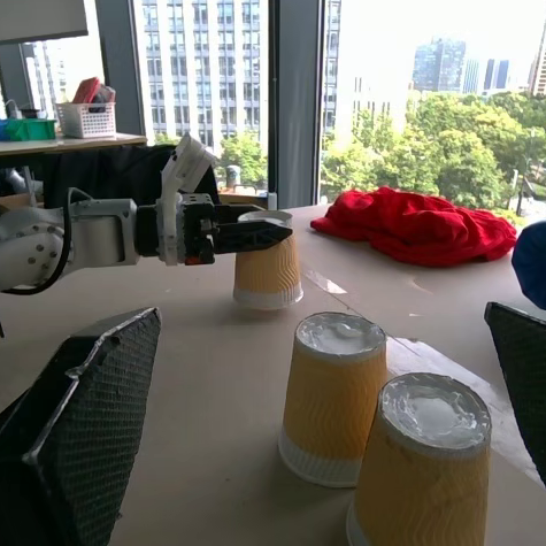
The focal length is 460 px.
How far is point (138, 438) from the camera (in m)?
0.09
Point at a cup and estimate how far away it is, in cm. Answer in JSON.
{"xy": [338, 356], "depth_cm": 25.2}
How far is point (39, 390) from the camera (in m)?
0.07
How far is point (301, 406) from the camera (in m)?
0.27
